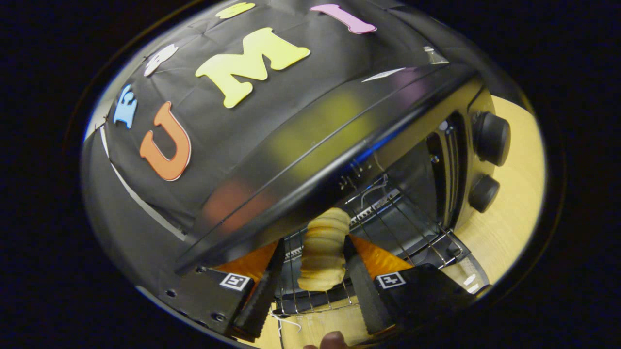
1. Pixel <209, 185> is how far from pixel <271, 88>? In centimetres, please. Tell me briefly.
Close to 44.3 cm.
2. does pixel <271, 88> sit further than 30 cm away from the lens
yes
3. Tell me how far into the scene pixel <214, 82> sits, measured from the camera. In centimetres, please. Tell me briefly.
Maybe 36.4 cm.
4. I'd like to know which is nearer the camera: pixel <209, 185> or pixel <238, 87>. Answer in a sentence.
Pixel <238, 87> sits closer.
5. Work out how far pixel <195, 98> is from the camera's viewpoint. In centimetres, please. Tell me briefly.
Estimated at 37.5 cm.
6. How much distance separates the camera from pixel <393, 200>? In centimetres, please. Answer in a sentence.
Its depth is about 18.9 cm.
